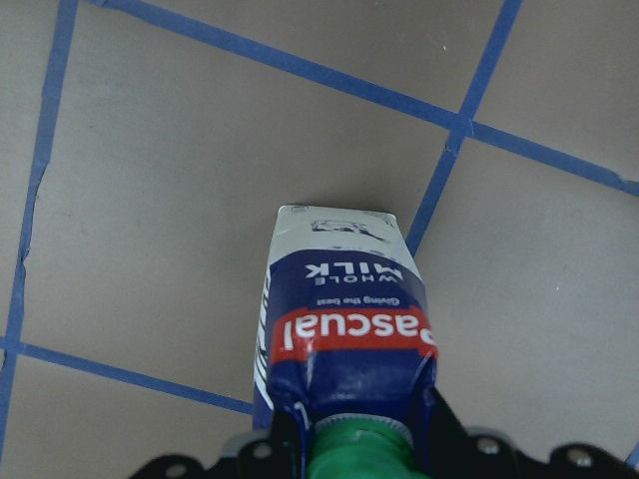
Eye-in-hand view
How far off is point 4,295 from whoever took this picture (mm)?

313 mm.

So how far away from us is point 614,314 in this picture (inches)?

13 in.

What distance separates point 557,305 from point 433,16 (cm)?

21 cm.

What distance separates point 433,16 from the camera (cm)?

26 cm.

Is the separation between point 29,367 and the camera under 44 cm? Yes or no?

Yes.

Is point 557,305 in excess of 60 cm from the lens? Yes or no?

No.

